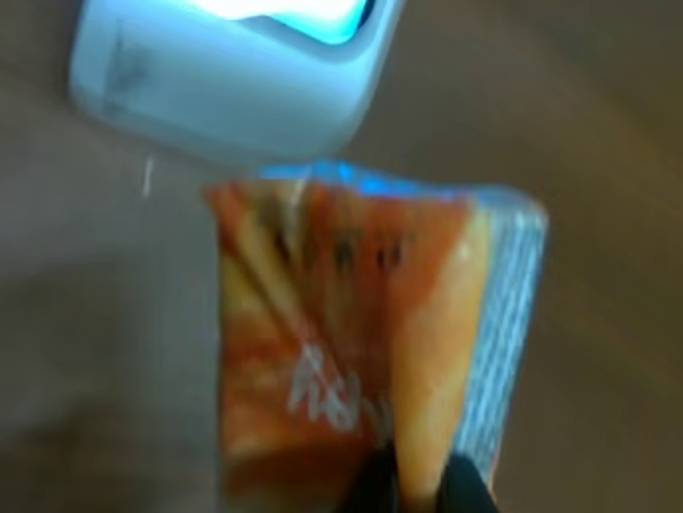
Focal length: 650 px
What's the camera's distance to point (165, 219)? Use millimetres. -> About 241mm from the camera.
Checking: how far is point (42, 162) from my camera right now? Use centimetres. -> 22.7cm or so.
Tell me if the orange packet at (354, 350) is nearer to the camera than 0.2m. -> yep
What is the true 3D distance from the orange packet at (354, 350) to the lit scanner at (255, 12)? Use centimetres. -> Around 13.4cm, point to point.
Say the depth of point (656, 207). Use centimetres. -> It's roughly 36.2cm from the lens.
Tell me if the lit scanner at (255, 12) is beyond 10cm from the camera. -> yep
